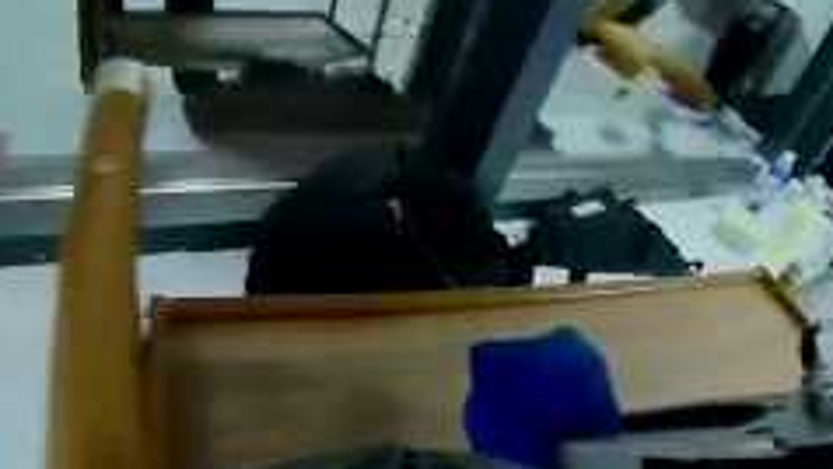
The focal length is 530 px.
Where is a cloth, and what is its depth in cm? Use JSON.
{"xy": [540, 390], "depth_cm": 22.4}
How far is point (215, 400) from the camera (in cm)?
27.6
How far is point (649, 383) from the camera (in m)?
0.39
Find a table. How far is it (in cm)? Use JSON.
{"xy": [309, 358], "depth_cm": 31.6}
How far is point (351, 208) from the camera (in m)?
0.67
